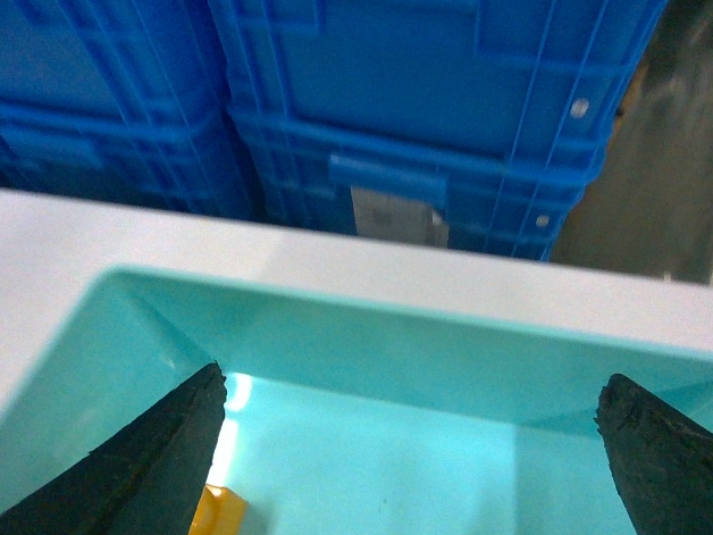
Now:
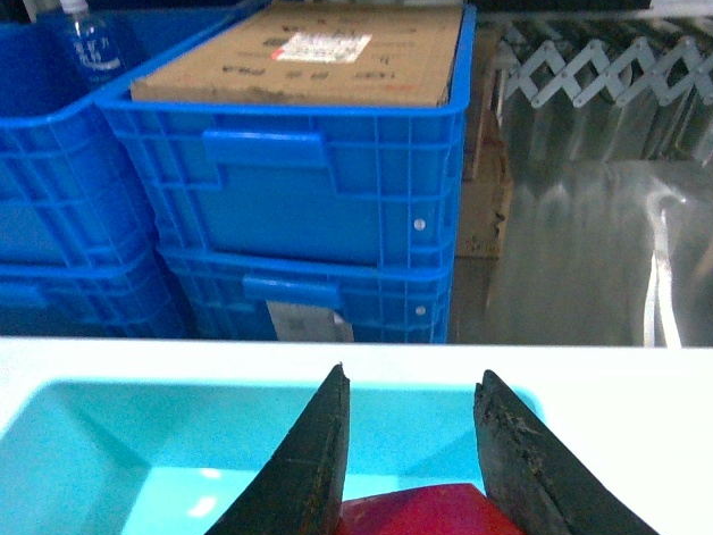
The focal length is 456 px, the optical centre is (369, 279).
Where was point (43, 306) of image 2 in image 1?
[98, 166]
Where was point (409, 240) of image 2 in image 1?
[559, 128]
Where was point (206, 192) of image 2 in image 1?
[295, 37]
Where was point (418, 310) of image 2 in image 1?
[539, 220]
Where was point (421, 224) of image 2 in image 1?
[582, 108]
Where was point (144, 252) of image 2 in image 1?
[212, 112]
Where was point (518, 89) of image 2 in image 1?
out of view
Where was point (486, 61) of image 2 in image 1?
out of view
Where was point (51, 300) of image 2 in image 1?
[107, 160]
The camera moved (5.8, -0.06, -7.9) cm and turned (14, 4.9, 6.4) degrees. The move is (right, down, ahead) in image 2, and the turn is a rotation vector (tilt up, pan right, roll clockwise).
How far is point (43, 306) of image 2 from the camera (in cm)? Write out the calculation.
Same point in image 1: (98, 166)
Lens distortion: small
Without the rotation = (98, 166) rotated by (-14, -4.9, -6.4) degrees = (44, 310)
Disparity in y = 310 − 306 = 4 px, too small to triangulate
Depth by eye ≈ 48.6 cm
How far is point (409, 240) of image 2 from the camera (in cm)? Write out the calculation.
Same point in image 1: (559, 128)
Lens distortion: small
Without the rotation = (559, 128) rotated by (-14, -4.9, -6.4) degrees = (496, 231)
Disparity in x = 496 − 409 = 87 px
Pixels from centre = 496 − 369 = 127 px
Depth = (focal length × move right − pixels from centre × move ahead) ÷ disparity = (456 × 5.8 − 127 × (-7.9)) ÷ 87 = (2644.8 − (-1003.3)) ÷ 87 = 3648.1 ÷ 87 = 41.9 cm
